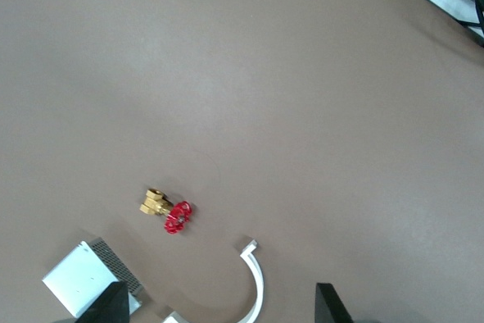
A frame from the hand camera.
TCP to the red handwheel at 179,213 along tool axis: 0.285 metres.
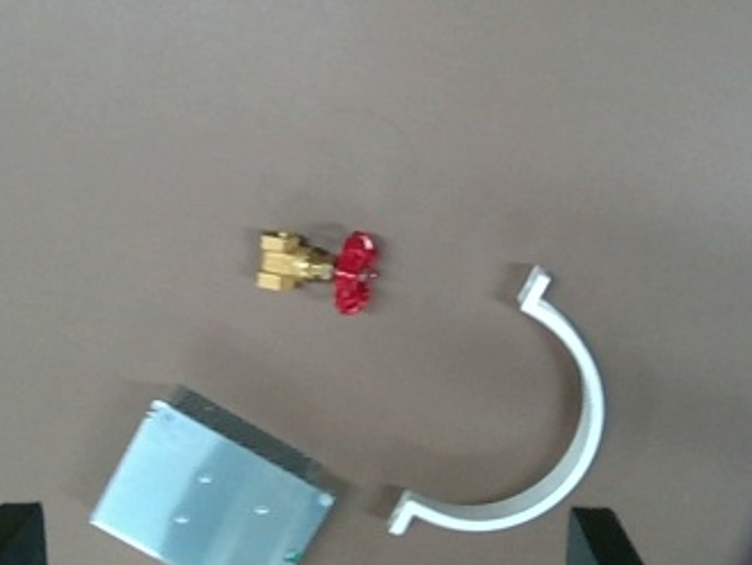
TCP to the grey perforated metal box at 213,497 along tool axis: 0.392 metres.
